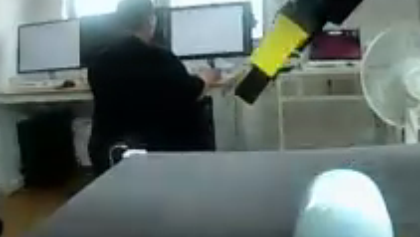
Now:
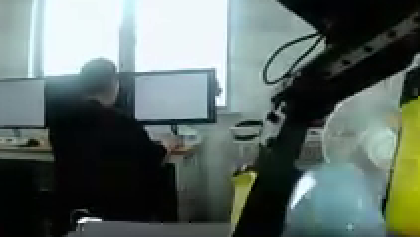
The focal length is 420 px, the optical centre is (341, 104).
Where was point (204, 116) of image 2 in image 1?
[239, 49]
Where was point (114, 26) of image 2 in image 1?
out of view
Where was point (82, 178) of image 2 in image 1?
[121, 113]
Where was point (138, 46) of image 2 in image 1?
out of view
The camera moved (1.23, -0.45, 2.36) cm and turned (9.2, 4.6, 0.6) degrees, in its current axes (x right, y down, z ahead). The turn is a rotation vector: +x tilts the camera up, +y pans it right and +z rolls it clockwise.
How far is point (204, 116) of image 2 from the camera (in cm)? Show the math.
Match in image 1: (239, 49)
Lens distortion: too large to triangulate
Estimated depth ~ 231.5 cm
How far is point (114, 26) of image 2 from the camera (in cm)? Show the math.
Match in image 1: out of view, so can't triangulate
Estimated depth ~ 272.2 cm
